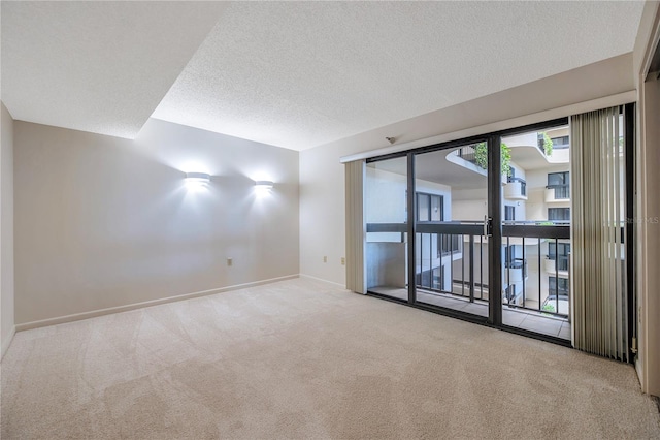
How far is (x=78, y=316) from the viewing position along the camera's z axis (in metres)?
3.03

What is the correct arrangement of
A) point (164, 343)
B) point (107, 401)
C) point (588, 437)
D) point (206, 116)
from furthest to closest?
point (206, 116)
point (164, 343)
point (107, 401)
point (588, 437)

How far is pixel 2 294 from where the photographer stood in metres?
2.34

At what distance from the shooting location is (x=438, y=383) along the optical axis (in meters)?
1.82

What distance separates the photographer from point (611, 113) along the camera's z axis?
212 centimetres

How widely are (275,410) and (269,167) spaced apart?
12.3 ft

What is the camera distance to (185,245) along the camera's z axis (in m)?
3.78

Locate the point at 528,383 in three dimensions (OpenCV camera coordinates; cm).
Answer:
(132, 109, 181)

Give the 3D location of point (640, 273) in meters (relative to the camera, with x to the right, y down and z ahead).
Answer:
(2.03, 0.35, 1.78)

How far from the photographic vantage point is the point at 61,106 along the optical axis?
8.00 ft

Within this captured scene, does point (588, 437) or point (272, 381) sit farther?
point (272, 381)

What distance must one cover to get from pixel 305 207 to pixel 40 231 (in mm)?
3359

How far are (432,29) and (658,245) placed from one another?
193cm

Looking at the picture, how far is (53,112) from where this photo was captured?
8.36 feet

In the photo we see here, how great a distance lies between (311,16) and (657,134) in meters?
2.23

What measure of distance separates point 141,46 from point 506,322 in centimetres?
382

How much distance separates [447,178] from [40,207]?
192 inches

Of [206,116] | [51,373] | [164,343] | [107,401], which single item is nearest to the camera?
[107,401]

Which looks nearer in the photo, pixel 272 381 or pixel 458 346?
pixel 272 381

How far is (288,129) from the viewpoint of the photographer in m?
3.87

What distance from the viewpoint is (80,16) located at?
4.62 ft

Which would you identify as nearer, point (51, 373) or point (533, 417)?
point (533, 417)

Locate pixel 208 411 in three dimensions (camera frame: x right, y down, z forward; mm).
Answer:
(-700, 1105, 1576)
